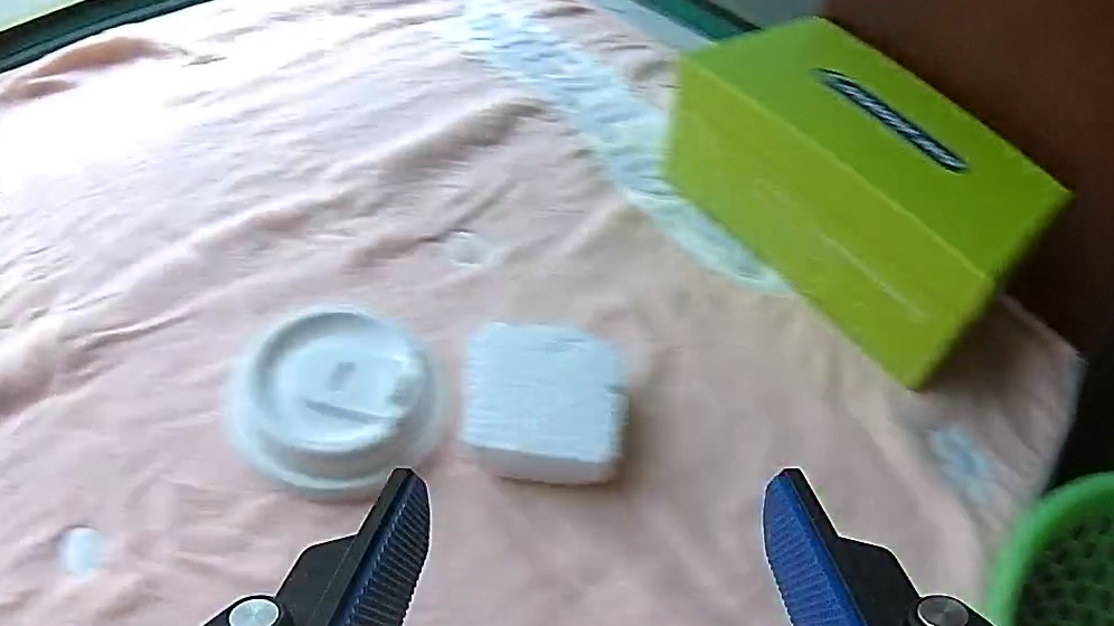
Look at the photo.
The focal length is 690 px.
To bring the white cup lid horizontally closer to the white foam block @ [546, 398], is moving it rightward in the image the wrong way? no
Suppose the white cup lid is dragged straight away from the white foam block @ [546, 398]. Which way does it move in the camera's view, left or right? left
After setting the jaws for the lime-green box @ [825, 155] and then reaching for the white foam block @ [546, 398], is the jaw gap too wide or too narrow? too wide
Would a person facing the camera need to reach to their right to get the lime-green box @ [825, 155]? no
If each had a box made to fit it snugly and you swapped their boxes, which would not fit in its new box, the lime-green box @ [825, 155] or the white foam block @ [546, 398]? the lime-green box
